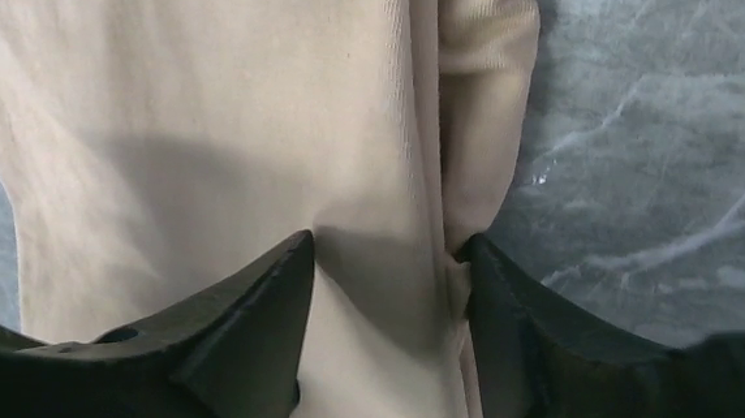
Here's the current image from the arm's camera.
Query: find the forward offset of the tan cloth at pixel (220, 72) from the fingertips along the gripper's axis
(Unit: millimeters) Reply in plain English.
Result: The tan cloth at pixel (220, 72) lies ahead of the gripper tips, along the gripper axis, by 40 millimeters.
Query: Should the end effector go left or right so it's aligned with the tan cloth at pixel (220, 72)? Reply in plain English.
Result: Relative to the gripper, the tan cloth at pixel (220, 72) is on the left.
